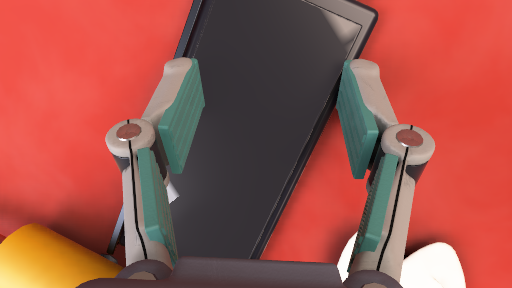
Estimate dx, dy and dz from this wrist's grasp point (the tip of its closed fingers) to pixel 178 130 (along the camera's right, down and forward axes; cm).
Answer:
(-3.3, 1.4, -1.9)

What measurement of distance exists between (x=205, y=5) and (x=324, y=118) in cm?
7.4

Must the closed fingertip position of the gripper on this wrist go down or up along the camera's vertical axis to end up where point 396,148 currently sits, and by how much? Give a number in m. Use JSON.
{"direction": "down", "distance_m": 0.020}

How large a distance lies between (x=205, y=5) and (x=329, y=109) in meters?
0.072

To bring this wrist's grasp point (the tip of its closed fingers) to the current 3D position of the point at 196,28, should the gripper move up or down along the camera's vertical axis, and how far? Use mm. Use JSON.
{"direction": "up", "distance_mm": 33}

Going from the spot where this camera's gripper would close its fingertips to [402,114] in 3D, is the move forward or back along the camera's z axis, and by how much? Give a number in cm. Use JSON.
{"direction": "forward", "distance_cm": 1.9}

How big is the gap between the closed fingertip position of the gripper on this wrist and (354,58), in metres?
0.043

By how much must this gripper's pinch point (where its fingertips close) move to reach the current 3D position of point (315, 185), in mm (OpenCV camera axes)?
(25, 40, 31)

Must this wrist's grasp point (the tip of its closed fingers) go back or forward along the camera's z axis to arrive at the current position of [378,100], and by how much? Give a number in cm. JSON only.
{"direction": "back", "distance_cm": 2.3}

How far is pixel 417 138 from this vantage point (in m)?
0.097

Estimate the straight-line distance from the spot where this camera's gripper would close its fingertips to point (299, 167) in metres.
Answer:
0.040

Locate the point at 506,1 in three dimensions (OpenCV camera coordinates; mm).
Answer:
(108, -61, 140)

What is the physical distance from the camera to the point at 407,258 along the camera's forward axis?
160 mm

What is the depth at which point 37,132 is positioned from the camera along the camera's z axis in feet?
0.567

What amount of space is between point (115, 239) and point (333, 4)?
158 mm

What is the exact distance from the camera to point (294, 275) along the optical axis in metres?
0.061

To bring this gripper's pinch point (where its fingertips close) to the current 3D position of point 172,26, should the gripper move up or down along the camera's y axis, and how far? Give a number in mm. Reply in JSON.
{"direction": "up", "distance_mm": 37}

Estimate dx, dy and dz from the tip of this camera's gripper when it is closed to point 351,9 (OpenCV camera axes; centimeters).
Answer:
(3.5, -3.8, 0.3)

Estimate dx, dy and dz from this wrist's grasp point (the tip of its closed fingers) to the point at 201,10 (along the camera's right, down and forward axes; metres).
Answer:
(-0.030, -0.040, 0.009)

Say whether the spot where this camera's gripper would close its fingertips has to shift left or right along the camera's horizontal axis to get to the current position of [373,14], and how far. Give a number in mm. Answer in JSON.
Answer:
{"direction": "right", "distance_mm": 45}
